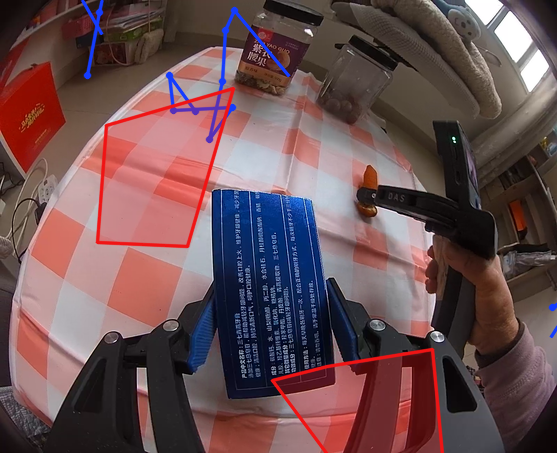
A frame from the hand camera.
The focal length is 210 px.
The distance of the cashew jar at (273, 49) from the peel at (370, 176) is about 24 centimetres.
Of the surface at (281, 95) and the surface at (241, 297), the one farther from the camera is the surface at (281, 95).
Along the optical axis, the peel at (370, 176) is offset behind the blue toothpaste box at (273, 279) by 17 centimetres.
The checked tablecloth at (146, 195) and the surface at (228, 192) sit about 12 centimetres from each other.
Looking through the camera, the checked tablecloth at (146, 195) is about 18 centimetres away.
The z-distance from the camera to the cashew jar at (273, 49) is 23 centimetres.
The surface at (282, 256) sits 10 centimetres from the camera.
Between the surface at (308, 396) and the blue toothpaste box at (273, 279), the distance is 14 centimetres.
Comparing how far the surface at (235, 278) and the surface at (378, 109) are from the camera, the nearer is the surface at (235, 278).
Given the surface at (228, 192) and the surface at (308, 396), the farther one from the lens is the surface at (308, 396).
